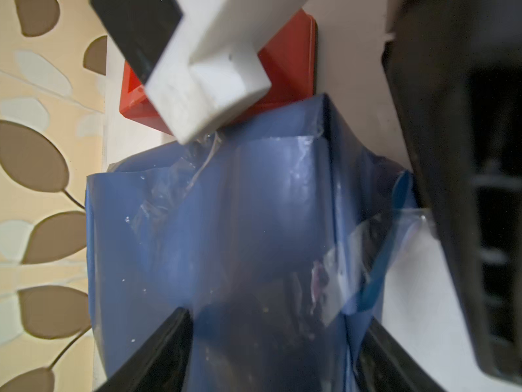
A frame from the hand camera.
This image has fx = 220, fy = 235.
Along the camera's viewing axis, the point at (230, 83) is 67 millimetres out.
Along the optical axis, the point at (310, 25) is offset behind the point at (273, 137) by 71 millimetres.
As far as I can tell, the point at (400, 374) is 59 millimetres from the camera.
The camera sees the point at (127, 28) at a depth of 67 millimetres.
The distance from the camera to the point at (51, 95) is 390 millimetres.
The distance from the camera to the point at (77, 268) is 368 millimetres.
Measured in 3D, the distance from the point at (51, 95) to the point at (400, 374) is 557 millimetres.
